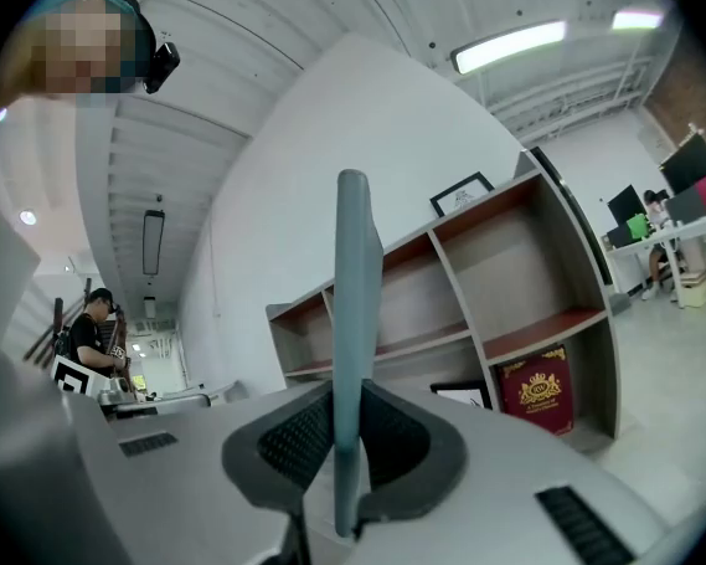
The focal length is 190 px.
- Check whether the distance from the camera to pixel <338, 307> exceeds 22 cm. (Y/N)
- N
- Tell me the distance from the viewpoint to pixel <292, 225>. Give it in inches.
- Roughly 31.5 in.
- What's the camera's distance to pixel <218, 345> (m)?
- 1.404 m.
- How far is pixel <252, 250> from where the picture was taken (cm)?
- Somewhere near 101.7 cm.
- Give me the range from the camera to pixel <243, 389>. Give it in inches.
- I'd estimate 44.5 in.
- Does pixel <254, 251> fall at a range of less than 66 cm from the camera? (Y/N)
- N
